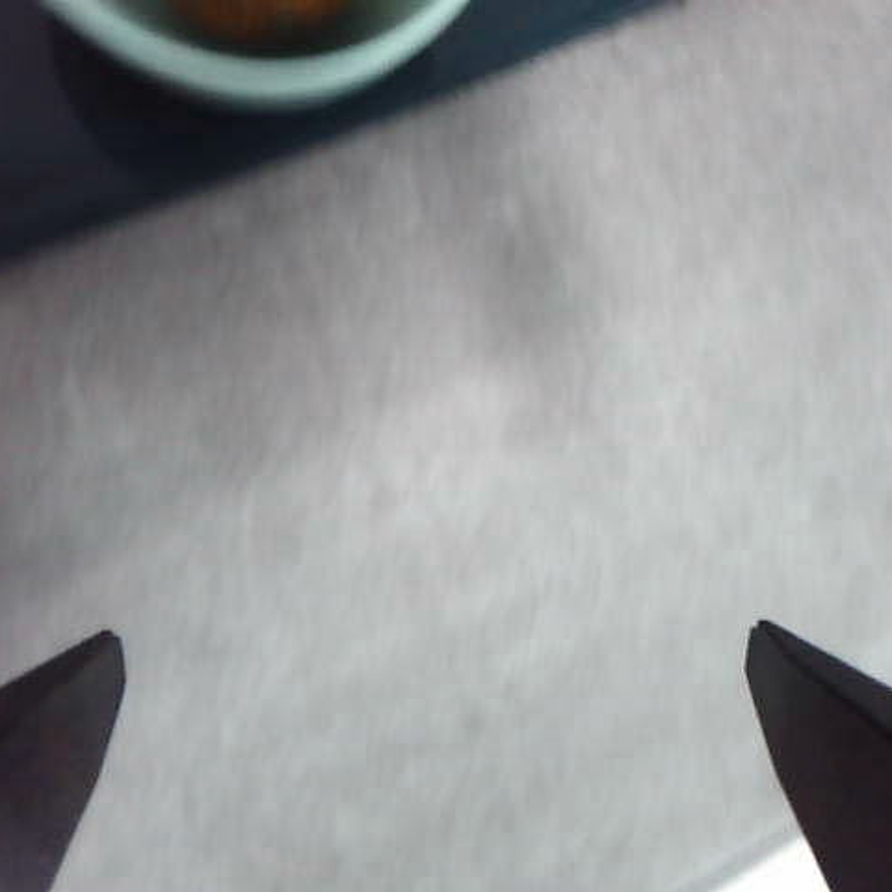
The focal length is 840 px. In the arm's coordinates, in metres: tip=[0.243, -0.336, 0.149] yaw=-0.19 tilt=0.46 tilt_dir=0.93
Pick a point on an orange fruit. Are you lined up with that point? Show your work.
Orange fruit: at (242, 28)
Spot straight below the gripper: (353, 570)
Offset right in the picture ≈ -0.032 m
Offset up in the picture ≈ 0.146 m
Picture right, in the arm's axes = (cos(yaw), sin(yaw)) = (cos(-0.19), sin(-0.19)) = (0.982, -0.189)
Picture up, in the arm's axes = (-sin(yaw), cos(yaw)) = (0.189, 0.982)
Move = offset right × picture right + offset up × picture up = -0.032 × (0.982, -0.189) + 0.146 × (0.189, 0.982) = (-0.004, 0.149) m
New position = tip + move = (0.243, -0.336) + (-0.004, 0.149) = (0.239, -0.187) m
Distance to move = √((-0.004)² + 0.149²) = 0.149 m
Lined up (within 0.02 m)? 0.149 ≥ 0.02, so no
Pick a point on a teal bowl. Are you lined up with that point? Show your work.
Teal bowl: at (147, 36)
Spot straight below the gripper: (353, 570)
Offset right in the picture ≈ -0.050 m
Offset up in the picture ≈ 0.120 m
Picture right, in the arm's axes = (cos(yaw), sin(yaw)) = (cos(-0.19), sin(-0.19)) = (0.982, -0.189)
Picture up, in the arm's axes = (-sin(yaw), cos(yaw)) = (0.189, 0.982)
Move = offset right × picture right + offset up × picture up = -0.050 × (0.982, -0.189) + 0.120 × (0.189, 0.982) = (-0.026, 0.127) m
New position = tip + move = (0.243, -0.336) + (-0.026, 0.127) = (0.217, -0.209) m
Distance to move = √((-0.026)² + 0.127²) = 0.130 m
Lined up (within 0.02 m)? 0.130 ≥ 0.02, so no
